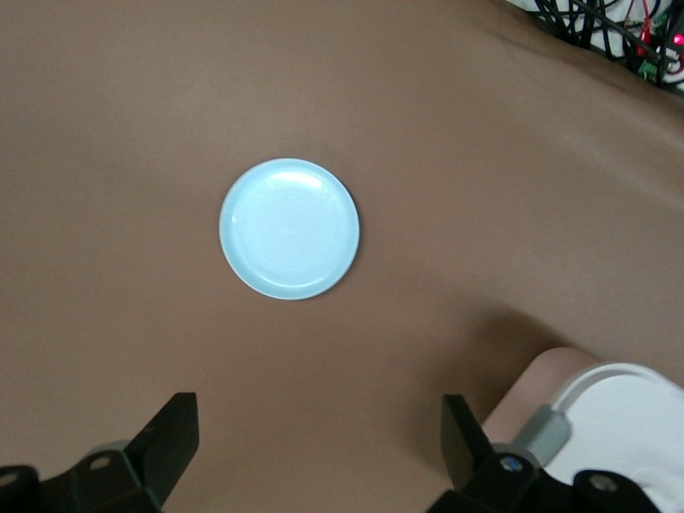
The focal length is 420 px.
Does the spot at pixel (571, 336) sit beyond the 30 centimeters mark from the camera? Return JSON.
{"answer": true}
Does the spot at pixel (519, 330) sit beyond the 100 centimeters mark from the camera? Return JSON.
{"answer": false}
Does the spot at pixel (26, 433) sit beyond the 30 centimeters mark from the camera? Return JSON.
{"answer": true}
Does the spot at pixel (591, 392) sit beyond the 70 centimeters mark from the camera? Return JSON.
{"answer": false}
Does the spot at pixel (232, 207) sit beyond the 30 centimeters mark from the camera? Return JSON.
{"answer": true}
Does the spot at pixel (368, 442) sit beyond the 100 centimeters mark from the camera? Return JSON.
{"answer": false}
